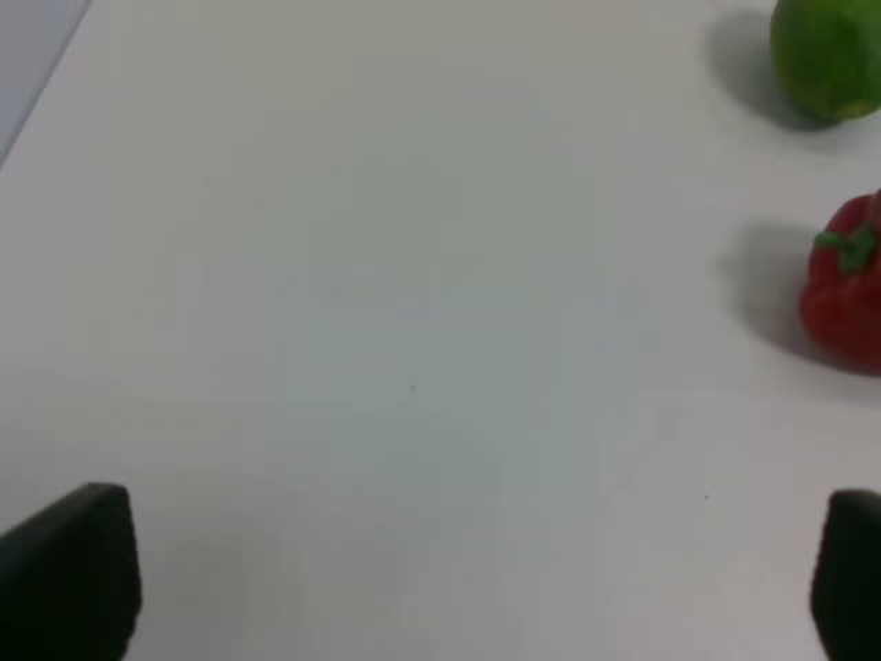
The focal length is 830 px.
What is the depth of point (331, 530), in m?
0.355
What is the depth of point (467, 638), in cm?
33.4
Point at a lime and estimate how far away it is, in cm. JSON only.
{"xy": [826, 58], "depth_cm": 42.6}
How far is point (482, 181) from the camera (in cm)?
45.4
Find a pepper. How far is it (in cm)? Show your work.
Location: (847, 282)
Opposite edges: (839, 208), (839, 360)
Span in the image = 360 − 208 = 152 px
Actual span ≈ 7.1 cm
Distance from the camera = focal length × actual span / span in the image = 830 × 7.1 / 152 = 38.8 cm
